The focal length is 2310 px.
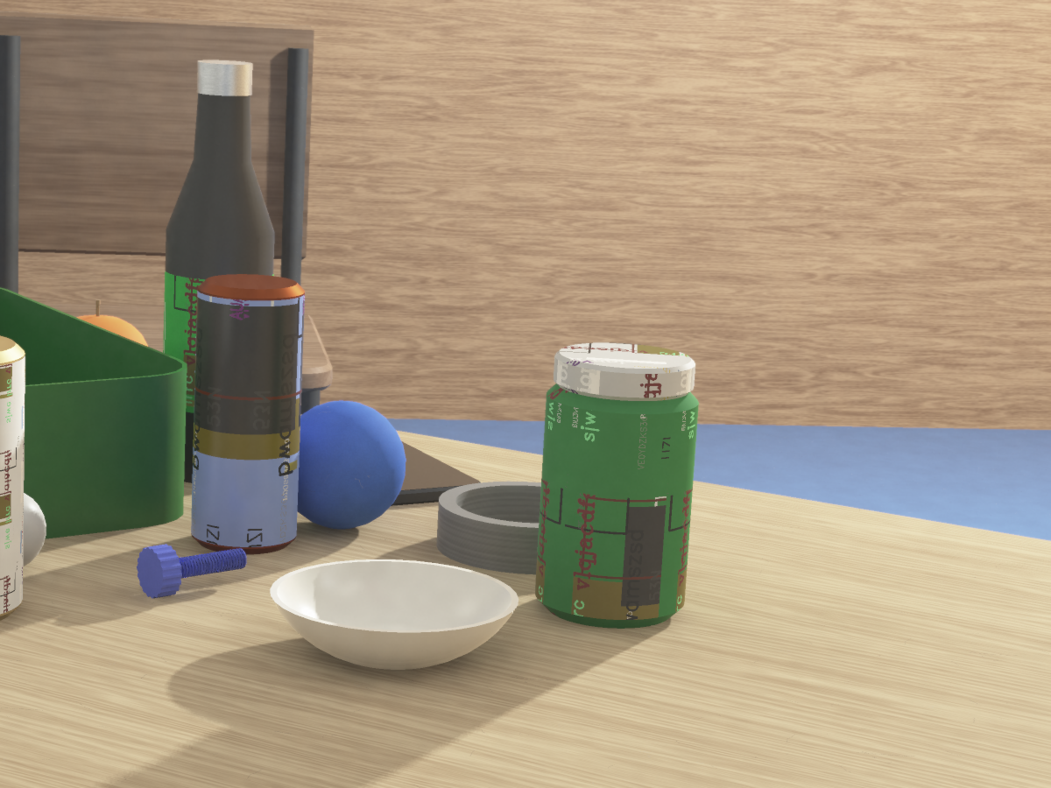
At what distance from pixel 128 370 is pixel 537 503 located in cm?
24.0

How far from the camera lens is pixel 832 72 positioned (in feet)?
15.294

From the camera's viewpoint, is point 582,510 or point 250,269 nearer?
point 582,510

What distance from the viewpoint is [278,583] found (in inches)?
39.91

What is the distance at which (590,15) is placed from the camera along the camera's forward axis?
14.951 ft

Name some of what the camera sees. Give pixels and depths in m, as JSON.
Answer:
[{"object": "jar", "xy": [617, 485], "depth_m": 1.043}, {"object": "bolt", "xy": [171, 569], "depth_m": 1.062}]

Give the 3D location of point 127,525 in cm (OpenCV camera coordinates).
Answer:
(-20.4, 6.8, 118.2)

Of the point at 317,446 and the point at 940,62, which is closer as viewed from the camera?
the point at 317,446

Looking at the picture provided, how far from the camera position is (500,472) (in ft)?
4.417

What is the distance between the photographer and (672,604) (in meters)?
1.069

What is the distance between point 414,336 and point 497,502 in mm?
3429

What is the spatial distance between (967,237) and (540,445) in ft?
3.349

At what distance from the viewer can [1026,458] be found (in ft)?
15.170

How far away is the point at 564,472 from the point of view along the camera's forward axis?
1053 millimetres

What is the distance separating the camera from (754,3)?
4605mm

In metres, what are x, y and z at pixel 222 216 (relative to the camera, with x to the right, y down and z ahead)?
(-0.165, -0.096, 1.255)

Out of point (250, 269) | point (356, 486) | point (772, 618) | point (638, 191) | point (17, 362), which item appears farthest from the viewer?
point (638, 191)

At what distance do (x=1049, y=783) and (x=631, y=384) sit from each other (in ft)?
0.854
